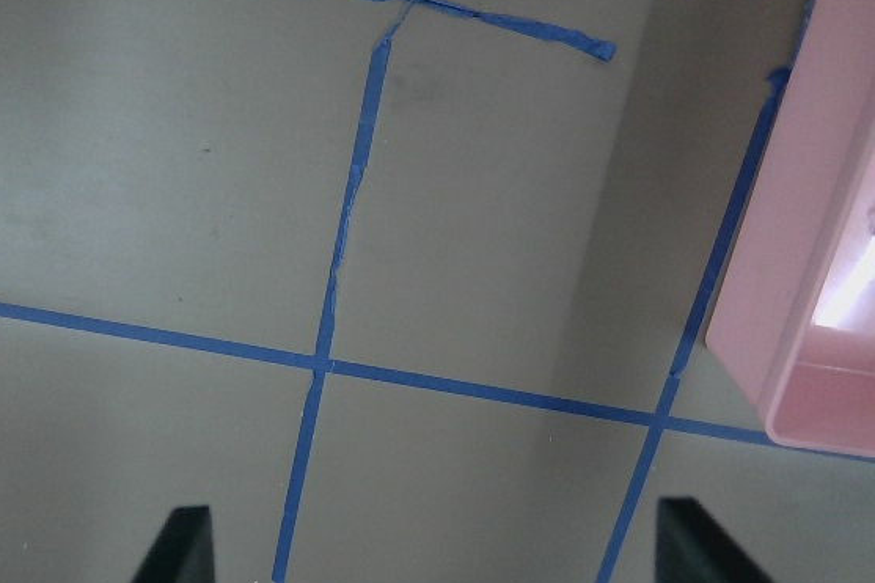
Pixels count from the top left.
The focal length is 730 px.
the pink bin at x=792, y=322 horizontal side vs hand	Right.
TCP advance needed to reach the pink bin	22.4 centimetres.
